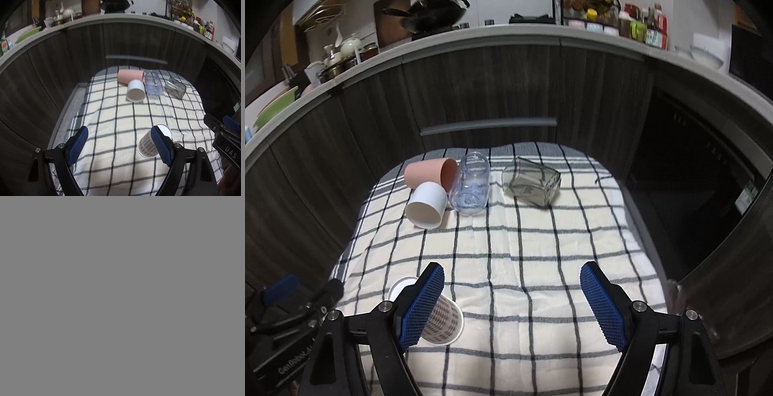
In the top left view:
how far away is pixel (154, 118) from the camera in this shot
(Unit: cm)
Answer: Roughly 31 cm.
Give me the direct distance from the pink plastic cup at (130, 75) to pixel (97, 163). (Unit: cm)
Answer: Roughly 34 cm.
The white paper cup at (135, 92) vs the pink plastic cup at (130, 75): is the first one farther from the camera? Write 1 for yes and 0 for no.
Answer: 0
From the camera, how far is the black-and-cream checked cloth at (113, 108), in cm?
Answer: Roughly 33 cm.
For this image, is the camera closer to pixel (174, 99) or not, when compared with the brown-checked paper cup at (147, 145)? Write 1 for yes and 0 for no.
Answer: 0
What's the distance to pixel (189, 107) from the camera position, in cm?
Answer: Roughly 33 cm.
